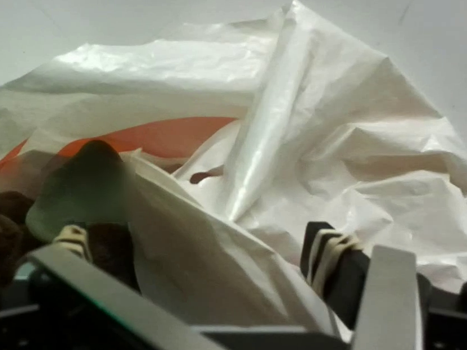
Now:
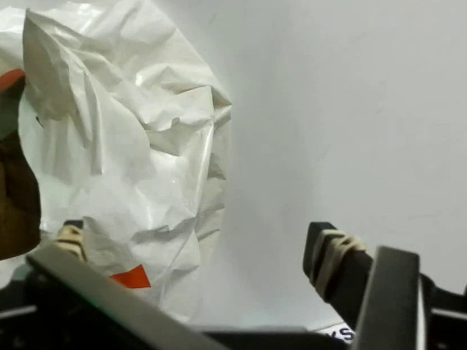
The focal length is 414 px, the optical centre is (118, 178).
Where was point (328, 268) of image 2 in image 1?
on the gripper
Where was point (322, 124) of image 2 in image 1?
out of view
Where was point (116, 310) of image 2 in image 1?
on the gripper
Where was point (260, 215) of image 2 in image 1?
out of view
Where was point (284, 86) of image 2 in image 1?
out of view
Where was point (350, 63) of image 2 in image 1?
out of view
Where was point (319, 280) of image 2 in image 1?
on the gripper
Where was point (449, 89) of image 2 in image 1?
out of view
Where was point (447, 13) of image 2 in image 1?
out of view
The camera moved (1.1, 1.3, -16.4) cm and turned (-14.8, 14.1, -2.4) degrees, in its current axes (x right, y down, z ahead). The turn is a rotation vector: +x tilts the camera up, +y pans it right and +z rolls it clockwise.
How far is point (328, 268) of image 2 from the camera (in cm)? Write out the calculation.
Same point in image 1: it moves with the camera, so can't triangulate
Depth by eye ≈ 14.5 cm
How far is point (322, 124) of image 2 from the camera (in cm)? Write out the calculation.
Same point in image 1: out of view, so can't triangulate
Depth by eye ≈ 43.1 cm
